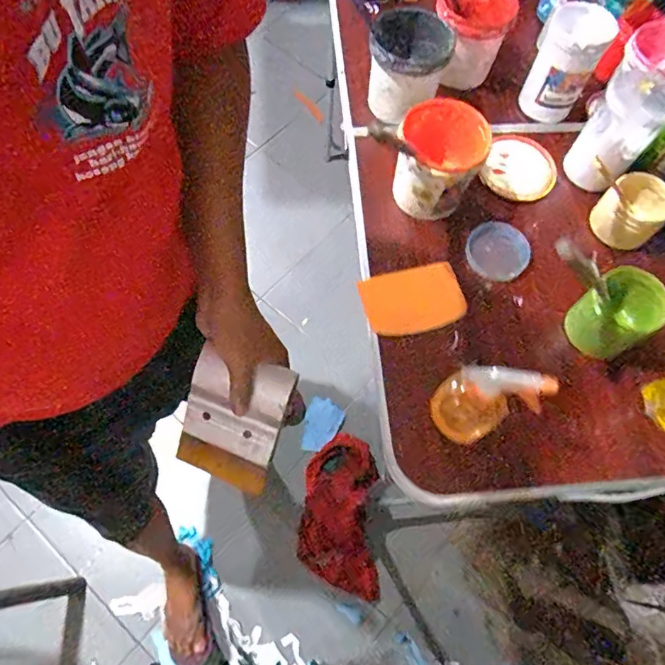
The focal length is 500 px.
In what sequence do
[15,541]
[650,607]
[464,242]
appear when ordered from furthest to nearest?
1. [15,541]
2. [650,607]
3. [464,242]

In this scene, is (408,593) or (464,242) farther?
(408,593)

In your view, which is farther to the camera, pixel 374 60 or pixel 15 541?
pixel 15 541

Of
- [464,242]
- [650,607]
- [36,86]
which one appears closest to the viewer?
[36,86]

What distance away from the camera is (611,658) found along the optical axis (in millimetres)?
1109

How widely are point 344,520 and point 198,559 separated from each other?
1.166ft

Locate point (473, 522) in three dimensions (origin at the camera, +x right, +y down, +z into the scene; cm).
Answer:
(35.6, 48.2, 126.7)

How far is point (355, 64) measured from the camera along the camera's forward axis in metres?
0.920

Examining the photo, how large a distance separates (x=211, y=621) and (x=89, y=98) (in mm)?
1174

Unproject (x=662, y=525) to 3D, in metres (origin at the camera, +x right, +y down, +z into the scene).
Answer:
(0.711, 0.416, 1.078)

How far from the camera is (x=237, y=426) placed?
1.588 ft

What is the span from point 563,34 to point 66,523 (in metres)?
1.415

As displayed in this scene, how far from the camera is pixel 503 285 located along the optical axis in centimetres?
72.3

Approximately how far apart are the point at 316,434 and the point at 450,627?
543mm

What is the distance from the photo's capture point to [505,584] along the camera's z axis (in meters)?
1.196

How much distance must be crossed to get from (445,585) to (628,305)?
0.847 m

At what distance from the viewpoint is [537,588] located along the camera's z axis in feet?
3.867

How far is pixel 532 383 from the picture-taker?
512 mm

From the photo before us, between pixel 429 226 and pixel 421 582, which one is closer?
pixel 429 226

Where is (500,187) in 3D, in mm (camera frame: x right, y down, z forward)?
(268, -231, 799)

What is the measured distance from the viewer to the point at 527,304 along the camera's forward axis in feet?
2.348

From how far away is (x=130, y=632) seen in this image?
112.4 centimetres

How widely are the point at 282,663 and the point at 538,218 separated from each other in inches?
41.47
